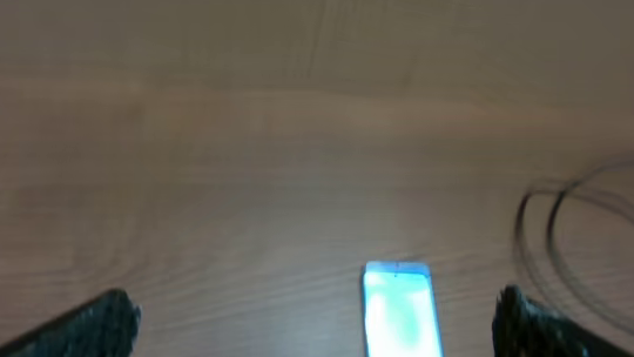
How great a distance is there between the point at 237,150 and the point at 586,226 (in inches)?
18.39

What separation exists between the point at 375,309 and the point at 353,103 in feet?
0.962

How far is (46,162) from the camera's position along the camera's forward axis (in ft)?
1.406

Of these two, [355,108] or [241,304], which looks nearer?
[241,304]

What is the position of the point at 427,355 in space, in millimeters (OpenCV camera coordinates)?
(109, 173, 370)

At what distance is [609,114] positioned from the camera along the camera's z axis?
0.636 meters

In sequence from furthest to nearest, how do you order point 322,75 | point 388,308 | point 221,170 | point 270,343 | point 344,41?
point 322,75 > point 344,41 > point 221,170 > point 388,308 > point 270,343

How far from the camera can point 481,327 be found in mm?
403

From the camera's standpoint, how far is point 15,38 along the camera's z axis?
0.457 metres

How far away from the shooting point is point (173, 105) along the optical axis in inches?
19.72

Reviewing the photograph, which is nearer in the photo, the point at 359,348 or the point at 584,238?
the point at 359,348

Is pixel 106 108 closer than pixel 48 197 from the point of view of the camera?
No

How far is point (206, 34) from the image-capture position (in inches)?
18.69

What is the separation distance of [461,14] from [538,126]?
0.234 m

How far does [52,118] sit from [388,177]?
420 millimetres

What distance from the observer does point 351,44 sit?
50.3 cm

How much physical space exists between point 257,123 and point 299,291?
0.747 ft

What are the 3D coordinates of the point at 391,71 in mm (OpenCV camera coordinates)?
(107, -154, 546)

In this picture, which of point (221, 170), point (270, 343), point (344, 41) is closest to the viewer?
point (270, 343)

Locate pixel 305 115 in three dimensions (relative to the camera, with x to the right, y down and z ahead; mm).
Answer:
(-15, -87, 527)

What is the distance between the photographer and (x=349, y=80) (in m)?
0.554

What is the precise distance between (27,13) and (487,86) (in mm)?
616

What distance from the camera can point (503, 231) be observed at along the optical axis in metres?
0.473
